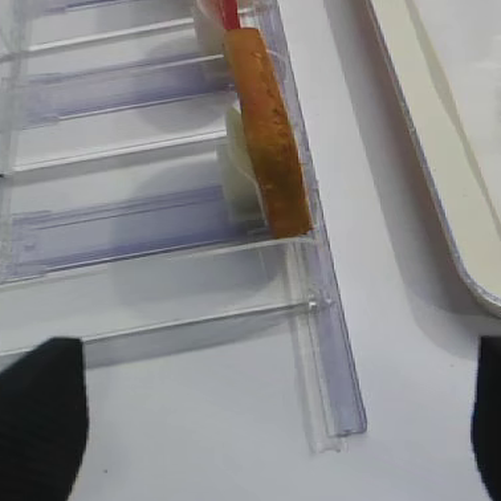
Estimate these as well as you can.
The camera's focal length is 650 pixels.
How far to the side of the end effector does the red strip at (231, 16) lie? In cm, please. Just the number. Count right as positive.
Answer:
-2.4
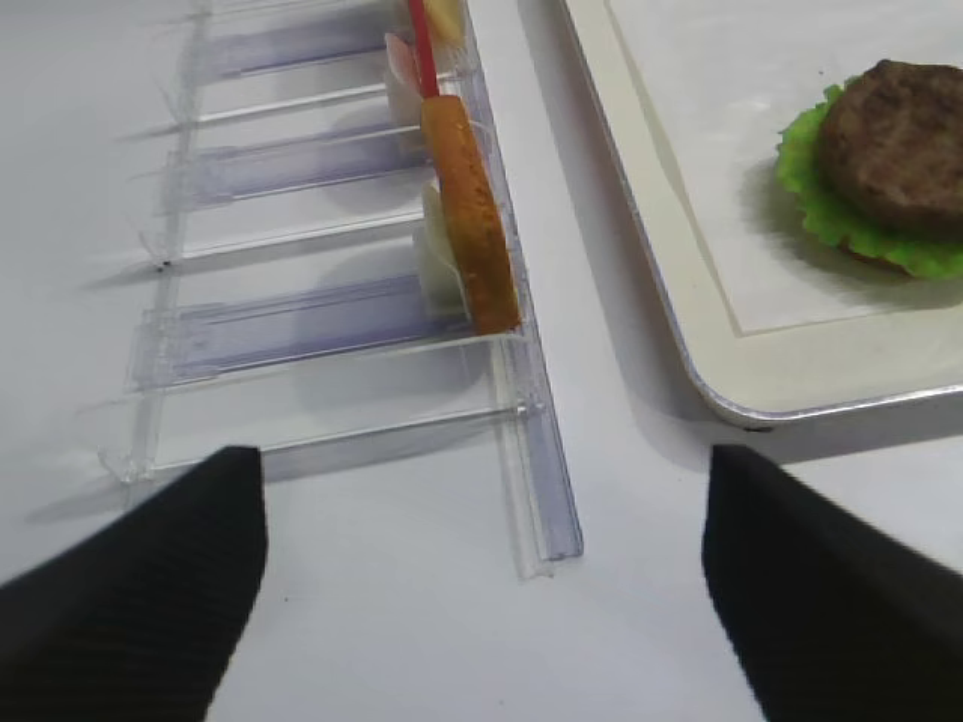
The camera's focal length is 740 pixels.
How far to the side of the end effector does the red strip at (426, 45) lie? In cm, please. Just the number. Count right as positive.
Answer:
-2.6
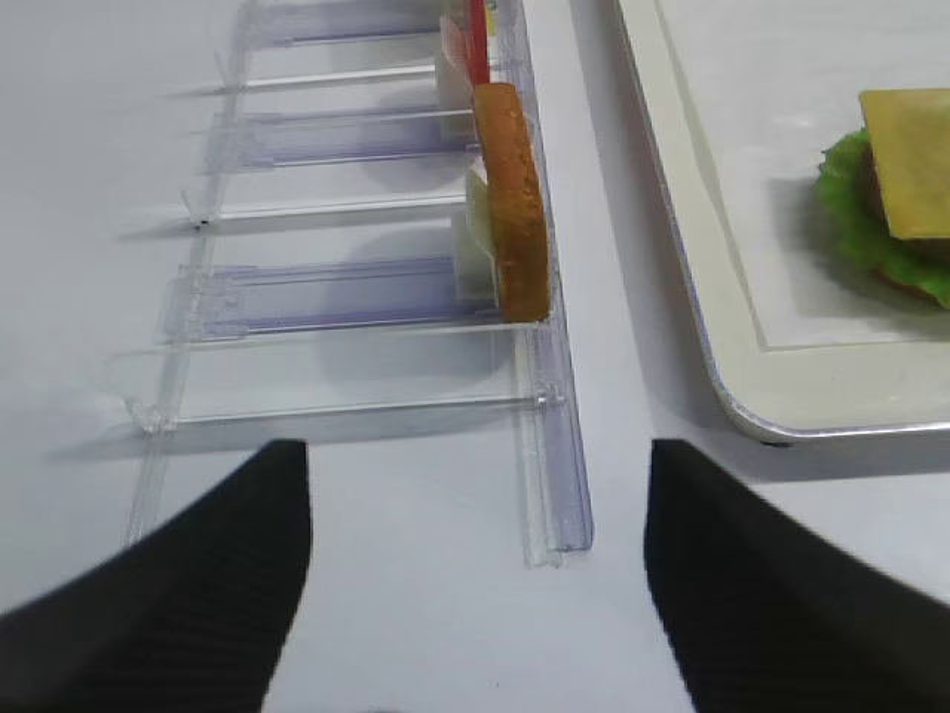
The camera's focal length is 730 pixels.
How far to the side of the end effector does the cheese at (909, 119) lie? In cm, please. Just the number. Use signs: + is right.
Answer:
19.1
